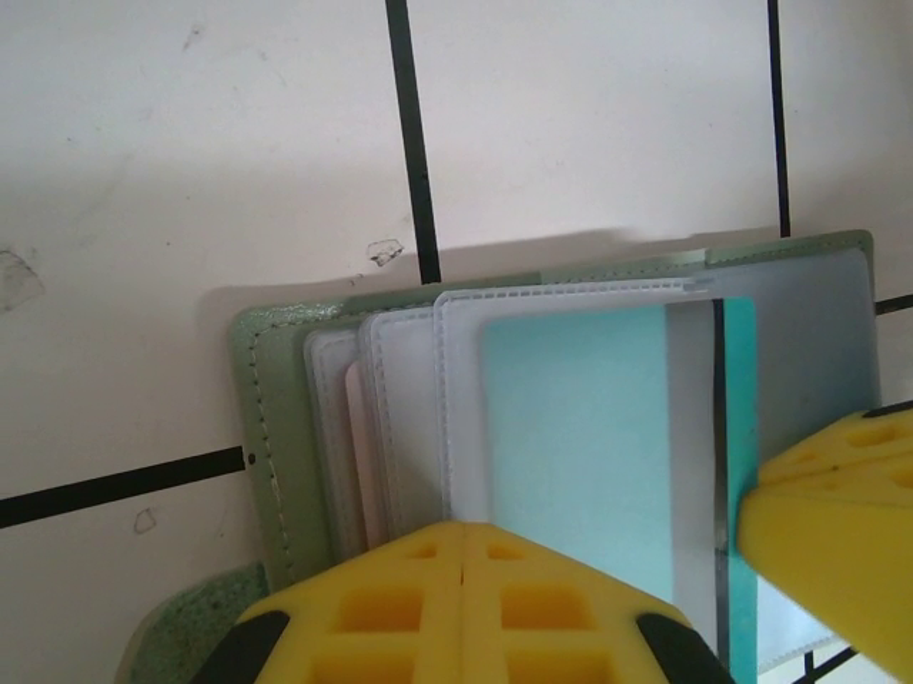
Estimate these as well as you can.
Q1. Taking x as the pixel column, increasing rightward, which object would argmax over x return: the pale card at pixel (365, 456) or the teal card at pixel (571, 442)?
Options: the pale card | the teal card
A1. the teal card

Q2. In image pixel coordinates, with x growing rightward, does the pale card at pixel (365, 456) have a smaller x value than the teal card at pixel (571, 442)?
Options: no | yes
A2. yes

